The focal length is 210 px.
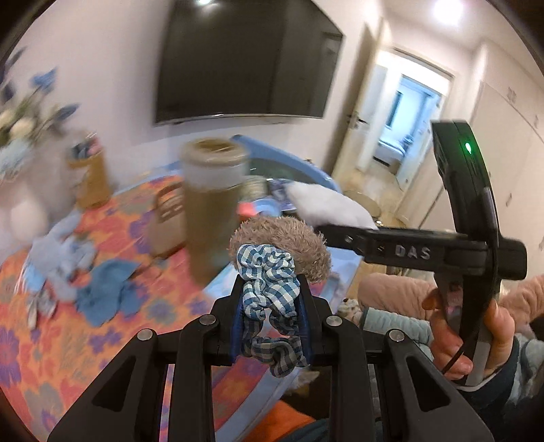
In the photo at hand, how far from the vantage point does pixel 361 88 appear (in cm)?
129.8

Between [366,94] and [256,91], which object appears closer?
[256,91]

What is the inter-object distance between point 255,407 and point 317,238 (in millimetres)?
209

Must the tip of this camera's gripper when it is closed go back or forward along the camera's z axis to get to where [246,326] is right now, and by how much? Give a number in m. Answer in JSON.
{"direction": "back", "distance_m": 0.035}

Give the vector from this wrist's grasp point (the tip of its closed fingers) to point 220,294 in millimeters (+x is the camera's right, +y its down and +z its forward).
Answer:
(-57, 43, 98)

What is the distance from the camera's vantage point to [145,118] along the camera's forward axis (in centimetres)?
41.7

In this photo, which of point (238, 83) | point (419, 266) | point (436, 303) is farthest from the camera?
point (238, 83)

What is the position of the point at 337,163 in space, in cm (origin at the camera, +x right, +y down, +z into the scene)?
(61.5, -57.8, 177.4)

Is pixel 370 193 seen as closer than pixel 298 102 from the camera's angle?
No

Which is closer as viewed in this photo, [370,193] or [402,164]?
[370,193]

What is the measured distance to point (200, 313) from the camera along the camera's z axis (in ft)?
0.835

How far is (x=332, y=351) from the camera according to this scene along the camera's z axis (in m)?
0.064

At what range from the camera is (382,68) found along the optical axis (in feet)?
4.663

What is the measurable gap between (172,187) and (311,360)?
11.93 inches

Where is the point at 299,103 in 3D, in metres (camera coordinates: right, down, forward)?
(0.127, -0.532, 0.779)

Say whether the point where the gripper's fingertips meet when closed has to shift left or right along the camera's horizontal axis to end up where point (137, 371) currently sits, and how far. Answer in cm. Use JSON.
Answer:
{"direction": "left", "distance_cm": 4.1}

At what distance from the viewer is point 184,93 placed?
1.246 feet

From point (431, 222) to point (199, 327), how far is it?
229.2cm

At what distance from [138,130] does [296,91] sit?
617 mm

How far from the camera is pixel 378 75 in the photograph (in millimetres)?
1411

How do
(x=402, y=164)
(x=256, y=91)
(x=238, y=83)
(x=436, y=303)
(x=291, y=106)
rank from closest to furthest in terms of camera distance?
(x=436, y=303) → (x=238, y=83) → (x=256, y=91) → (x=291, y=106) → (x=402, y=164)

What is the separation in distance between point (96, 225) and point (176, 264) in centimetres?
20.7

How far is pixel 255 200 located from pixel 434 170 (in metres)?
2.269

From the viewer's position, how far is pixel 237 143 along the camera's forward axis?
0.200 m

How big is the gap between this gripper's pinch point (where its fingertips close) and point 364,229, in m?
0.075

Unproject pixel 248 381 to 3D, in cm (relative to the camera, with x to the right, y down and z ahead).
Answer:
(-2.4, 18.2, 19.8)

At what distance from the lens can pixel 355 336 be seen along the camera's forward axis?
0.215 ft
